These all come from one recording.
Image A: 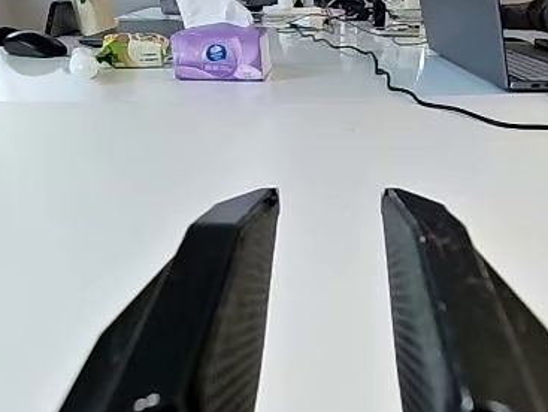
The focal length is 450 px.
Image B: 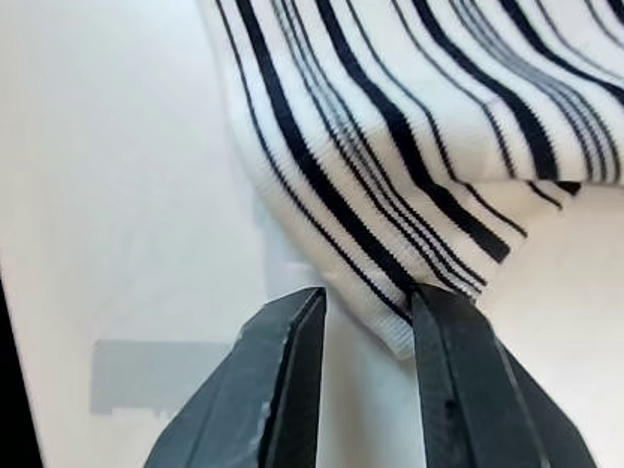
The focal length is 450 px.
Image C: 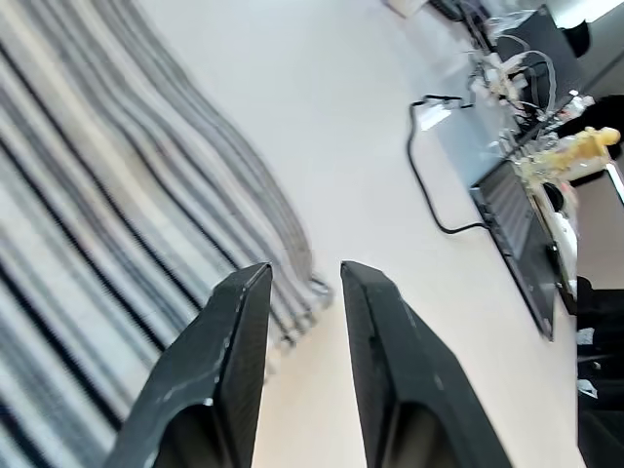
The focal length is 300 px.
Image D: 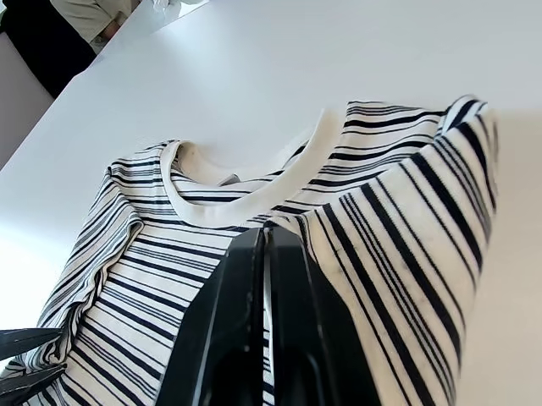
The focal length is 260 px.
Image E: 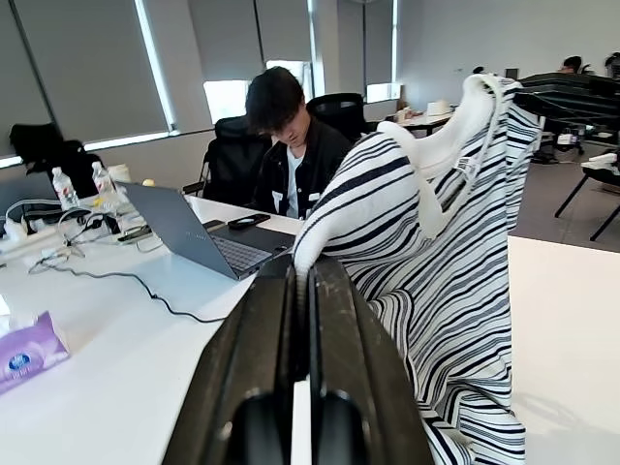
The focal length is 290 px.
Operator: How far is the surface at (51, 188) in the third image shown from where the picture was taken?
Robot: 103 millimeters
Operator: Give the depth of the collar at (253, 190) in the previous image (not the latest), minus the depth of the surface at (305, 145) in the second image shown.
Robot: 72 millimeters
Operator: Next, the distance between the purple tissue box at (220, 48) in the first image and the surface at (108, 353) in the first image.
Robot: 595 millimeters
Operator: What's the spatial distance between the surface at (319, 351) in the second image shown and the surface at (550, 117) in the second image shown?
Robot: 69 millimeters
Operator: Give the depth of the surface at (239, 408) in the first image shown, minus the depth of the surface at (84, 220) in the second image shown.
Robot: -55 millimeters
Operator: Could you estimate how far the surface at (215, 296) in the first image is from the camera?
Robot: 65 millimeters
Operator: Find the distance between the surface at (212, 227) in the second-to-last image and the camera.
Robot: 184 millimeters
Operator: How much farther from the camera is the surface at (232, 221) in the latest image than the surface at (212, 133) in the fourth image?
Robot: 776 millimeters
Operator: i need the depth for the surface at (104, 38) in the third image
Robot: 133 millimeters
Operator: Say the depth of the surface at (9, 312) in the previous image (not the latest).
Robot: 279 millimeters
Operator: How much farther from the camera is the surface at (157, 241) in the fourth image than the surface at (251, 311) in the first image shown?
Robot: 130 millimeters
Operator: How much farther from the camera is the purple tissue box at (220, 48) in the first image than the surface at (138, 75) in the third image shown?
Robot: 473 millimeters
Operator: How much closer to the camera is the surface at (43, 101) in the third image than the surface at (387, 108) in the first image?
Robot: 384 millimeters
